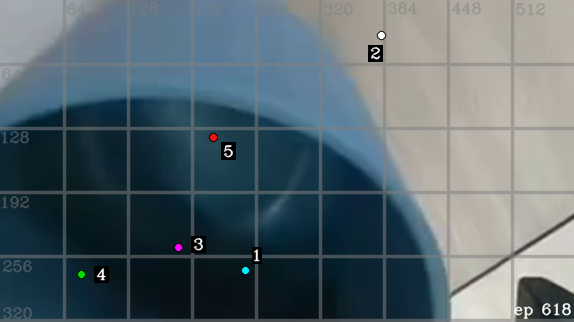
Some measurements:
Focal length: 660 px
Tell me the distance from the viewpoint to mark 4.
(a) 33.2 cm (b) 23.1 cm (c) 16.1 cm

(c)

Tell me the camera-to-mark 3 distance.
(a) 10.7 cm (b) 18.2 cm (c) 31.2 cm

(b)

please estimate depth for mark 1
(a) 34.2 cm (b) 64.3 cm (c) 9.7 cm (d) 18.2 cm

(d)

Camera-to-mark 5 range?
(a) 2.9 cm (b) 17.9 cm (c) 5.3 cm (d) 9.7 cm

(b)

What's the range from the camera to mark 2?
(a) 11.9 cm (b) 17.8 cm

(b)

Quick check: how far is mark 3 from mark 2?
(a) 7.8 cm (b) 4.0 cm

(a)

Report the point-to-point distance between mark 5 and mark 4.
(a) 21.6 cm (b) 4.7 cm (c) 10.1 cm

(b)

